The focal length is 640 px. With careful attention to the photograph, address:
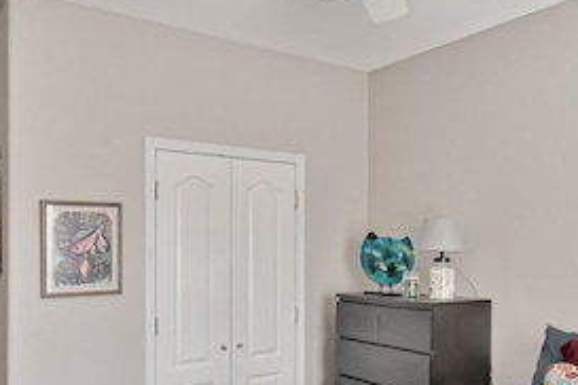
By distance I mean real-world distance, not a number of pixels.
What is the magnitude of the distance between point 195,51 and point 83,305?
1.49 metres

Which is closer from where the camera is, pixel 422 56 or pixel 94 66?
pixel 94 66

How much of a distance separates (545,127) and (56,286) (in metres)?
2.47

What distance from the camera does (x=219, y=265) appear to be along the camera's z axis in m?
3.58

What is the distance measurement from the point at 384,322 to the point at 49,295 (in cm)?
166

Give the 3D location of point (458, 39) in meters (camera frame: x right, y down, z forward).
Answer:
(0.96, -0.85, 3.61)

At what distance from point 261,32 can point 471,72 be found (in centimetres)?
118

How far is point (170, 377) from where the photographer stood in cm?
338

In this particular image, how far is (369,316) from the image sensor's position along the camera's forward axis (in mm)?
3441

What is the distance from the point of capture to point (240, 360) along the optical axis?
363 cm

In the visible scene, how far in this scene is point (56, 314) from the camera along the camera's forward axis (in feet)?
10.1

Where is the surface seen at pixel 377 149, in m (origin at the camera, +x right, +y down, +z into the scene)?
(0.59, -0.28, 4.19)

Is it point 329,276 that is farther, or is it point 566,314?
point 329,276

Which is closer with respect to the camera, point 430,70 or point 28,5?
point 28,5

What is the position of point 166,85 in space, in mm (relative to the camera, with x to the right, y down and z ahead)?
(-643, -560, 3511)

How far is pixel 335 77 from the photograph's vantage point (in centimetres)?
419

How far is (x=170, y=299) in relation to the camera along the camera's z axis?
3.42 m

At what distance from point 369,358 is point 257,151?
1.35 metres

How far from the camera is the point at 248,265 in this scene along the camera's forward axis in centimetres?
369

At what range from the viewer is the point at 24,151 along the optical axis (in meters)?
3.05

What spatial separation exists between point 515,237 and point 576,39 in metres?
0.99
